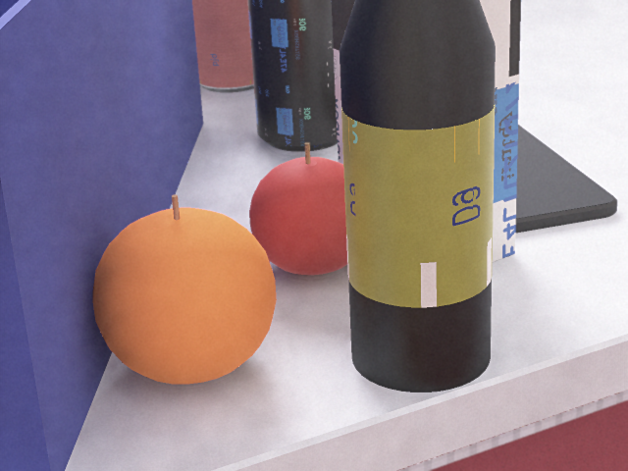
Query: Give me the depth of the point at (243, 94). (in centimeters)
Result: 85.8 cm.
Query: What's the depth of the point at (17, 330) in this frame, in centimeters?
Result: 41.7 cm.
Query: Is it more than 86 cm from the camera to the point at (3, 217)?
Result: No.
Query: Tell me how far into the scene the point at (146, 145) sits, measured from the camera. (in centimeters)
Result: 62.3 cm.
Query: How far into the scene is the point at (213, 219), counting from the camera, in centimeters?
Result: 49.7 cm.
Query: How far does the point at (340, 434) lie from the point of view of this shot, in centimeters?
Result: 47.6 cm.
